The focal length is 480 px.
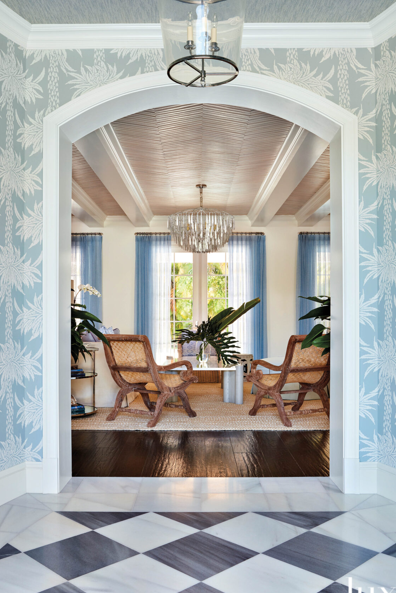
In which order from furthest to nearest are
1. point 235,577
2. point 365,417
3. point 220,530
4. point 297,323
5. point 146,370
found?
point 297,323 > point 146,370 > point 365,417 > point 220,530 > point 235,577

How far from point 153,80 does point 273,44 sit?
2.53ft

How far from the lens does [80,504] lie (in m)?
2.69

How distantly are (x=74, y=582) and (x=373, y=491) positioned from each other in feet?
5.85

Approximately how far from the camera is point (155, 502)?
107 inches

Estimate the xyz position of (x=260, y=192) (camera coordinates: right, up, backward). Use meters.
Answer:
(0.84, 1.38, -6.35)

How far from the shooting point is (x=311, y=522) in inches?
96.9

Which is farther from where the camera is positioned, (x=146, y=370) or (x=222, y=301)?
(x=222, y=301)

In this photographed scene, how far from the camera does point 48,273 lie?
285cm

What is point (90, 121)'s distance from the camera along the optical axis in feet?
10.0

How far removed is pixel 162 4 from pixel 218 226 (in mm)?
4594

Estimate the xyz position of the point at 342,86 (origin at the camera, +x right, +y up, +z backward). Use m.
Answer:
(0.89, 1.29, -2.91)

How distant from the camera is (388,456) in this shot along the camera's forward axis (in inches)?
110

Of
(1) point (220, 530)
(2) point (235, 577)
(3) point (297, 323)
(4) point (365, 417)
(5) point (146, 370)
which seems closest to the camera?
(2) point (235, 577)

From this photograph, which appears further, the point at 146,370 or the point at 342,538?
the point at 146,370

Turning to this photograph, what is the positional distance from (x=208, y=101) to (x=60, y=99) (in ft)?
3.09

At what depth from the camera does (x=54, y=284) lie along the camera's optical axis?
285 centimetres

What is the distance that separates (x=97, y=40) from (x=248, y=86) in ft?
3.17

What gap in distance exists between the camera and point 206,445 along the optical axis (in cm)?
391

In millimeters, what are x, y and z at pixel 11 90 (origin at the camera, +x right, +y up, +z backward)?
(-1101, 1216, -2779)

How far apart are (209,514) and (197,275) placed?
6.22 m

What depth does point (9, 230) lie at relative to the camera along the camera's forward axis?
9.01 feet

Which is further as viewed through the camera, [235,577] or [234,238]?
[234,238]
